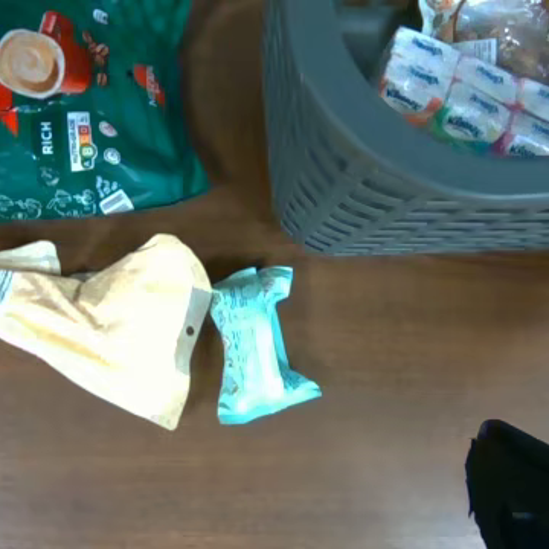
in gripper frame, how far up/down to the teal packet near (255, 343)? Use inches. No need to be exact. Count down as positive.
6
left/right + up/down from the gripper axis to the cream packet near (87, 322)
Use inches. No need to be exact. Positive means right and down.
[-4, 5]
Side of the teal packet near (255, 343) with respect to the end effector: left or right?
right
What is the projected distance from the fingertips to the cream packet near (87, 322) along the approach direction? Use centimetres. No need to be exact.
26
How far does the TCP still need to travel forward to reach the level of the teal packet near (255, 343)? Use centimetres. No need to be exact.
25
